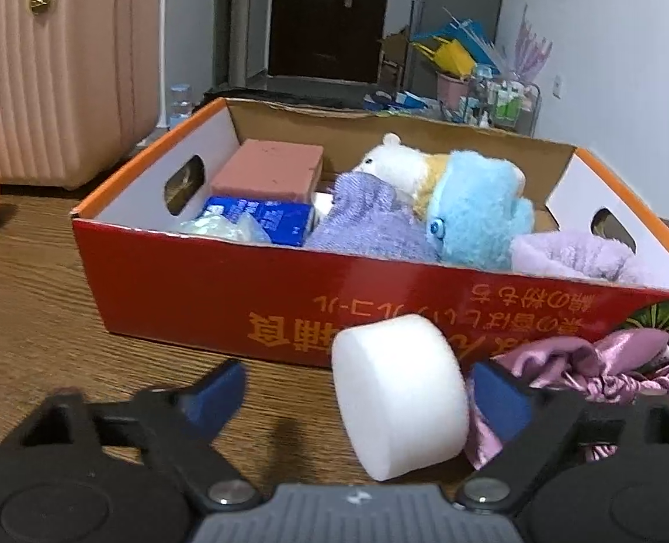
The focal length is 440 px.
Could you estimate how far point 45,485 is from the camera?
0.053 metres

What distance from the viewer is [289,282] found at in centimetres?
17.7

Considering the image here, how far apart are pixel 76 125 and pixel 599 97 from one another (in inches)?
54.87

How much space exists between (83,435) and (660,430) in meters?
0.125

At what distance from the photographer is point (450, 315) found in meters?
0.180

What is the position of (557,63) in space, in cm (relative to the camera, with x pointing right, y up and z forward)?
(88.3, 83.1, 144.4)

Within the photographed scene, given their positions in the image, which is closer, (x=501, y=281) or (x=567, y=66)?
(x=501, y=281)

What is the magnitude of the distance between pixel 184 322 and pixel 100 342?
5.8cm

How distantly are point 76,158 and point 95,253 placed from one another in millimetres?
188

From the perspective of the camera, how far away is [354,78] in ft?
14.192

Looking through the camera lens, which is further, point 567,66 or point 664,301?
point 567,66

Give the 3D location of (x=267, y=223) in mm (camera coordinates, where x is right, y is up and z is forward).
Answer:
(-42, 29, 267)

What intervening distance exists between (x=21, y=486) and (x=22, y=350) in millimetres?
190

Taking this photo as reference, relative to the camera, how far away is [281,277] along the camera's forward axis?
17.6 centimetres

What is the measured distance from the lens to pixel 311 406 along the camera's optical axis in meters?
0.191

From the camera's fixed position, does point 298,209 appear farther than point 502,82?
No

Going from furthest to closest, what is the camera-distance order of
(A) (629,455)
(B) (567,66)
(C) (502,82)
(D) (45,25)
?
(C) (502,82)
(B) (567,66)
(D) (45,25)
(A) (629,455)

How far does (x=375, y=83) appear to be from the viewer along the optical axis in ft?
14.161

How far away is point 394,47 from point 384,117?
13.090 ft

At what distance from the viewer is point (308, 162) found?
340 millimetres

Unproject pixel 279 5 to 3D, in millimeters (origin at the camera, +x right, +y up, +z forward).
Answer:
(-610, 2752, 3924)

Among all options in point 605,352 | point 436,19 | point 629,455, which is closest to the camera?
point 629,455

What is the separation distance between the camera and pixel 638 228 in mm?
245
